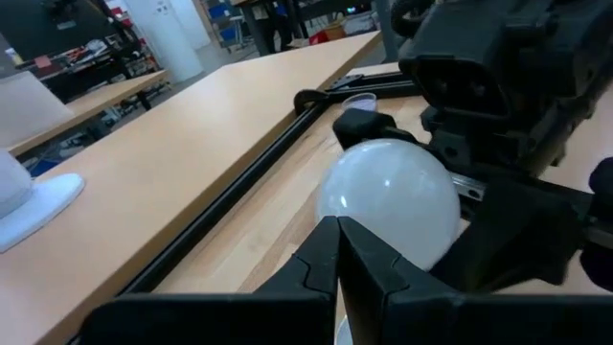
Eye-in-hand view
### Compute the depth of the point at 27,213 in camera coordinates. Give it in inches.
23.0 inches.

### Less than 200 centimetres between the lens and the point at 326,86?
yes

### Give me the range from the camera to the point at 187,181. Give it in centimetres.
It's about 50.7 centimetres away.

